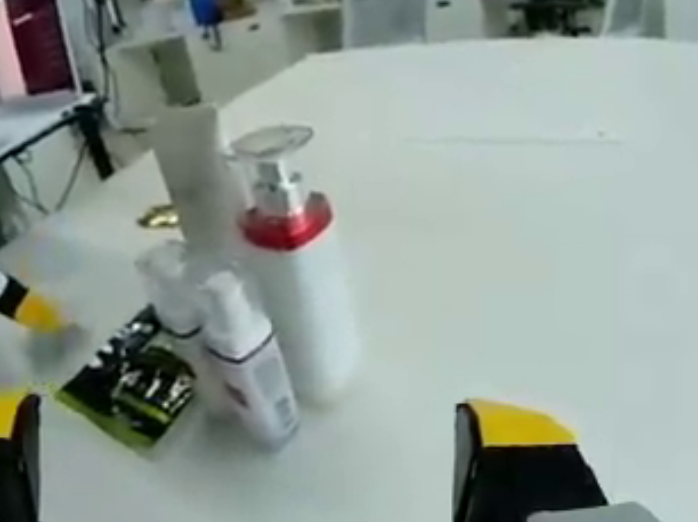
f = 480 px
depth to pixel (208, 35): 284 centimetres
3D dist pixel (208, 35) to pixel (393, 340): 310 centimetres
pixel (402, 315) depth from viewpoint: 35 centimetres
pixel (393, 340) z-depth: 33 centimetres
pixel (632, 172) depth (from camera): 45 centimetres
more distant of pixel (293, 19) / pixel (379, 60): pixel (293, 19)
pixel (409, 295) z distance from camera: 37 centimetres
